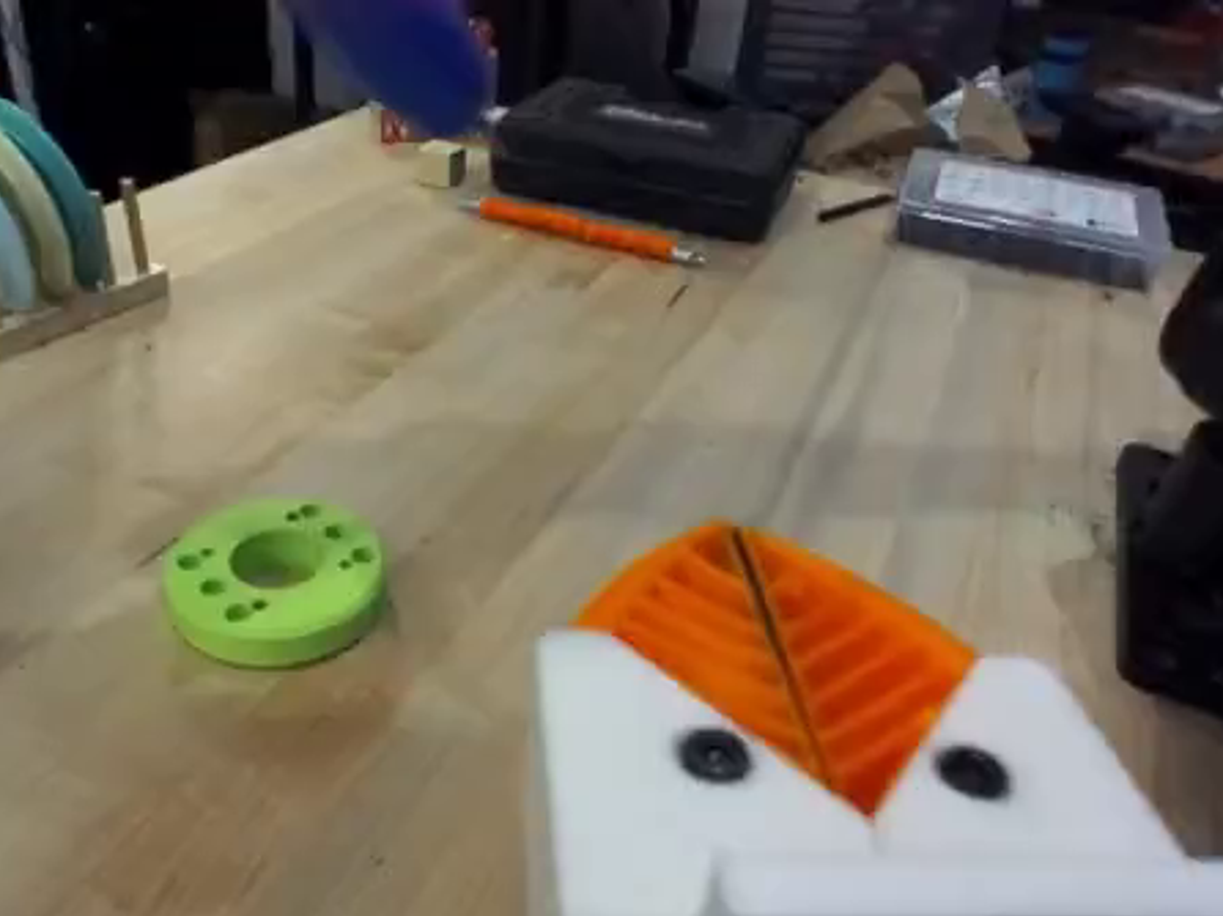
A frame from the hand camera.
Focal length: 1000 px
The green round disc at (272, 563) width? (in centimetres)
Answer: 8.5 cm.
Report the depth value at the green round disc at (272, 563). (in centimetres)
Answer: 42.7 cm.
